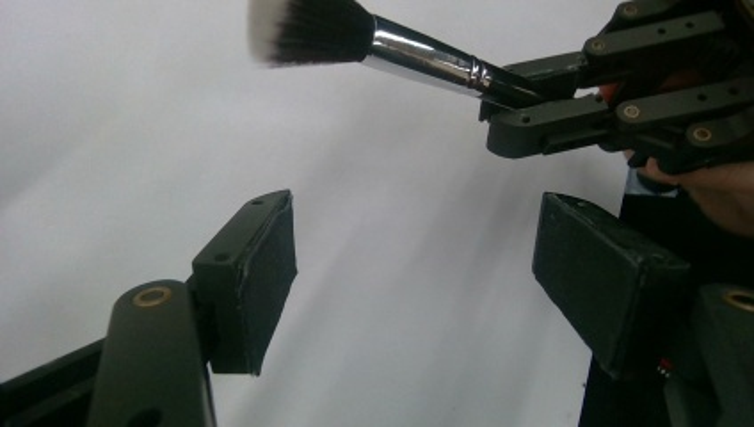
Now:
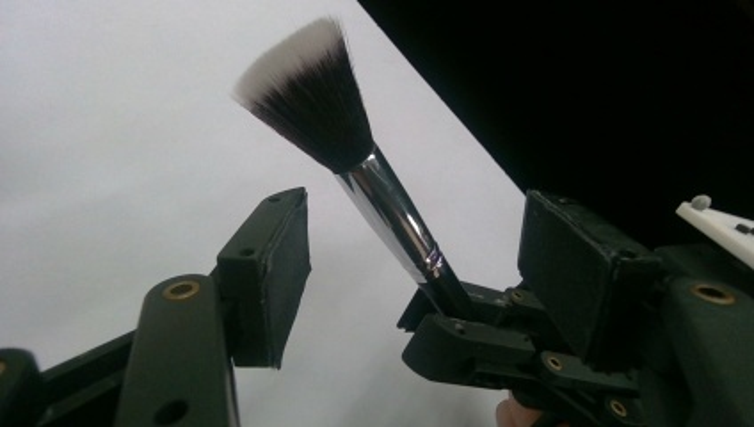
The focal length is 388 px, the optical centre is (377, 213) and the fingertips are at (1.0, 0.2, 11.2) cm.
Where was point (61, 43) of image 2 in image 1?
out of view
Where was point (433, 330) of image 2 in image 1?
[501, 126]
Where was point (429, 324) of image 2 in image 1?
[497, 122]
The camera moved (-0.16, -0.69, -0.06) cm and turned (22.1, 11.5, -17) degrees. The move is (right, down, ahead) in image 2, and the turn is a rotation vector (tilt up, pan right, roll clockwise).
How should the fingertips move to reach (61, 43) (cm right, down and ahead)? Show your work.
Same point in image 1: out of view, so can't triangulate
Depth by eye ≈ 21.5 cm
Right of the camera ≈ -17.7 cm
Down from the camera ≈ -9.6 cm
From the fingertips = (right, down, depth) - fingertips = (-17.7, -9.6, 21.5) - (1.0, 0.2, 11.2) = (-18.7, -9.8, 10.3) cm
Between the fingers? no
